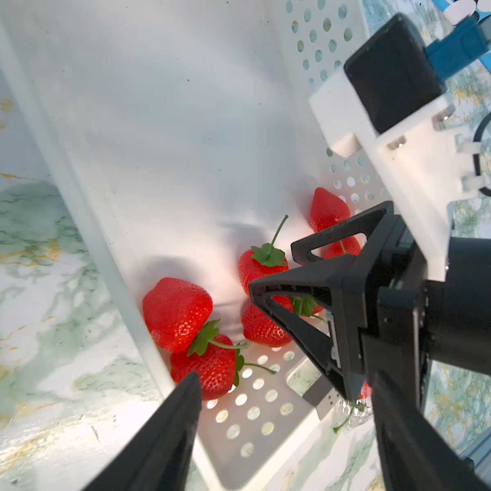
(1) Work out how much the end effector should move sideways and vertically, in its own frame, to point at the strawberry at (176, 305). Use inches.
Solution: 2.7 inches left, 1.4 inches down
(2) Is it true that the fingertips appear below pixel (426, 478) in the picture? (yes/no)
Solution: no
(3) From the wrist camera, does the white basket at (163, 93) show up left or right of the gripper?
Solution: left
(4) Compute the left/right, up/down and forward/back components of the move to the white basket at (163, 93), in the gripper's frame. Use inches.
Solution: 3.3 inches left, 3.2 inches up, 6.1 inches forward
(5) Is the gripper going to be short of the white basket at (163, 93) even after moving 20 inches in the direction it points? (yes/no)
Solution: no
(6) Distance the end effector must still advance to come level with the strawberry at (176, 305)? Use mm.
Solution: about 79 millimeters
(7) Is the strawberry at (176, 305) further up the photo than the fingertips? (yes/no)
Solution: yes
